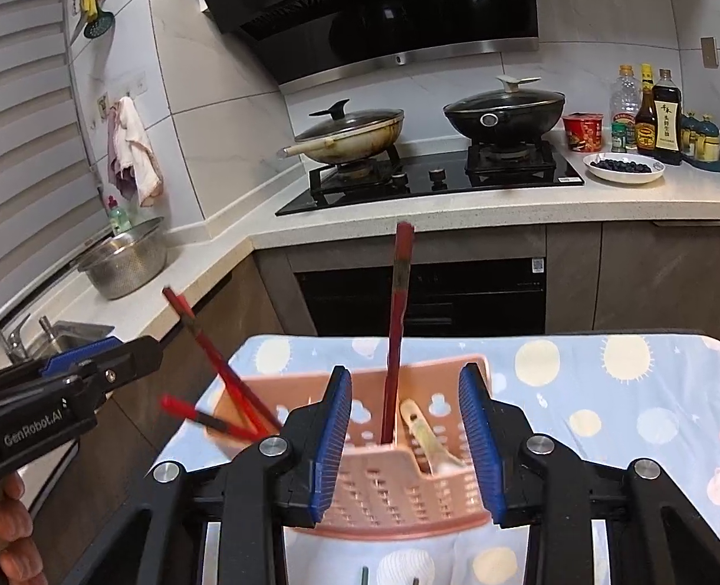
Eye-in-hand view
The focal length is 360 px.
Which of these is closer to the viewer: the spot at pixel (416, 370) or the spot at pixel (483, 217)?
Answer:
the spot at pixel (416, 370)
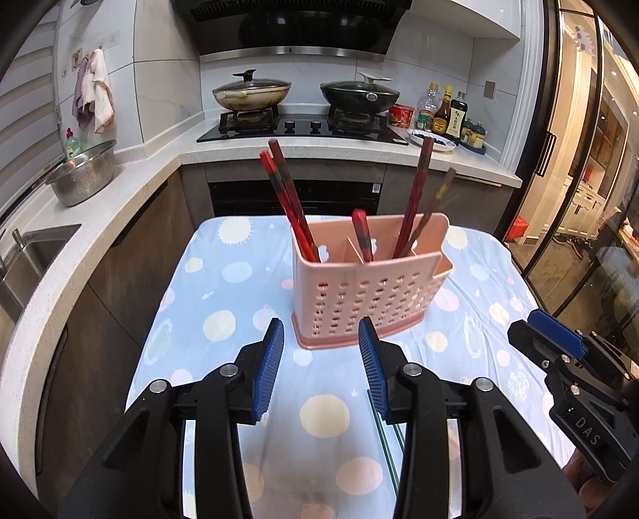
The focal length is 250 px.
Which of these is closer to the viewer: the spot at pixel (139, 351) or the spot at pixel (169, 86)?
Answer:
the spot at pixel (139, 351)
